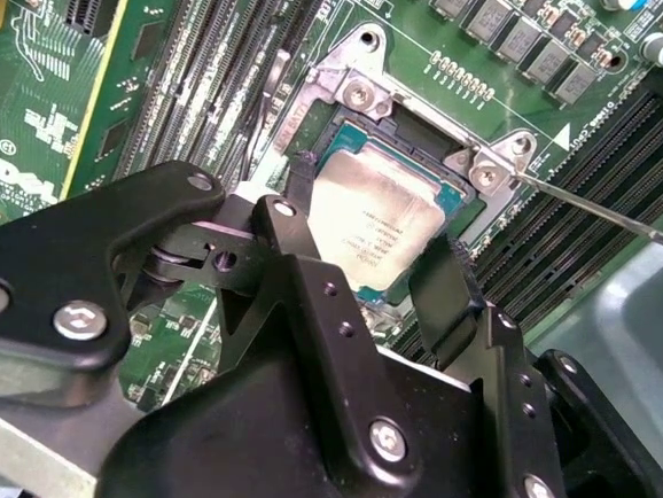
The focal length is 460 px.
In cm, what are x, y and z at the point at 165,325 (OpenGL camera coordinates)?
(-6.8, -3.1, -18.7)

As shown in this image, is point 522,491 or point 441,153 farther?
point 441,153

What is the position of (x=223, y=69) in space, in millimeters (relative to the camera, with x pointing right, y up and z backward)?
(-31, 51, -129)

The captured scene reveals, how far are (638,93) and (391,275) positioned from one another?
3.60 inches

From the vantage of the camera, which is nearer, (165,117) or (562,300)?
(165,117)

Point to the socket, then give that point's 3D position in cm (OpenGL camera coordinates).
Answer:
[359, 92], at (0.8, 4.4, -12.8)

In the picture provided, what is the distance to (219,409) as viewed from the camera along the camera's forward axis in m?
0.061

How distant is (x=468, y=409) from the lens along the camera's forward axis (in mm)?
85

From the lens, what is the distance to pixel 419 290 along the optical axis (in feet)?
0.482

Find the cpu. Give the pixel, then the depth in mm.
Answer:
(376,241), 151 mm

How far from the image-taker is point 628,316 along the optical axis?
15.5 cm

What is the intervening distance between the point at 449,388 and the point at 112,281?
0.206 feet

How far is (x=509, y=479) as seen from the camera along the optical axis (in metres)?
0.066

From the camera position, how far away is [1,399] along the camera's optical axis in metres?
0.057

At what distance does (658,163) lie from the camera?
0.136m

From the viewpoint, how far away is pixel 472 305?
0.396ft

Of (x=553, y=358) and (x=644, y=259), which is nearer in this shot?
(x=553, y=358)

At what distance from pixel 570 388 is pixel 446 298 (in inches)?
1.56

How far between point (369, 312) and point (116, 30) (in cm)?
12.0
